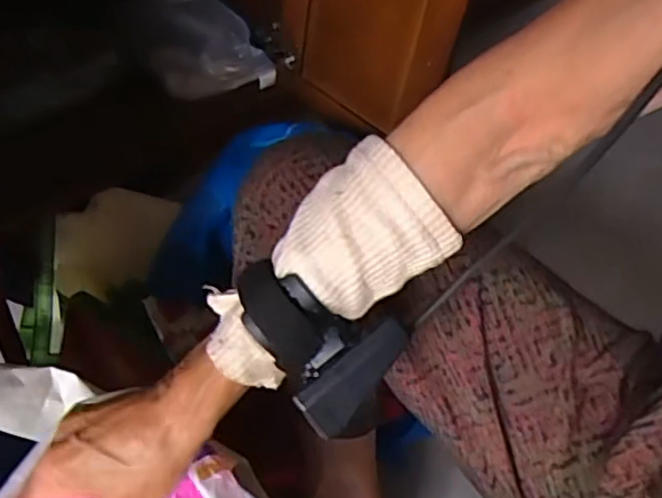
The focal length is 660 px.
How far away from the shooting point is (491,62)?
0.304m

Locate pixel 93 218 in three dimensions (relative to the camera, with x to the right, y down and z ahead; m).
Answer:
(-0.315, -0.040, 0.856)

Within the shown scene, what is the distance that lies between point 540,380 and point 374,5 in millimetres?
573

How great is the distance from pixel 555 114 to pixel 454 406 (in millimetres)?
206

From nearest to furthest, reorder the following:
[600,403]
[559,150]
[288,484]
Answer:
[559,150] < [600,403] < [288,484]

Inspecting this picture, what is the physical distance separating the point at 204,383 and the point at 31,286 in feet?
1.928

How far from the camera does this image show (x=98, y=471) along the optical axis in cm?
33.4

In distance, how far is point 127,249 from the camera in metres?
0.878

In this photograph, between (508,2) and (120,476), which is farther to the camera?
(508,2)

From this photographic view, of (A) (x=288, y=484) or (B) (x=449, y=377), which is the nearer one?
(B) (x=449, y=377)

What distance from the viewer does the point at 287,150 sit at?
43.2 cm

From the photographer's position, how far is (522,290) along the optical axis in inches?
16.39

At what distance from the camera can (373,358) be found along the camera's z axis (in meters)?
0.350

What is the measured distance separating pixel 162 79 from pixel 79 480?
28.79 inches

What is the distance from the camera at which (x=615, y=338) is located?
0.430 metres

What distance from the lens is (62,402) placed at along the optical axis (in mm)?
452

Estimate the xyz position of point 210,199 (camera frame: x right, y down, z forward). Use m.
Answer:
(-0.153, -0.063, 0.830)

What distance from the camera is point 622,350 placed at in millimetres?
422

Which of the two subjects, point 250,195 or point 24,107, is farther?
point 24,107

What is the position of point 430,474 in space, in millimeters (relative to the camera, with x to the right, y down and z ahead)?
(112, 254, 771)

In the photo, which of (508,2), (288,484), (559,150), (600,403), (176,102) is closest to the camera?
(559,150)

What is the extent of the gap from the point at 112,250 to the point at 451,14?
0.521 meters

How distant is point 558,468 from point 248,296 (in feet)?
0.706
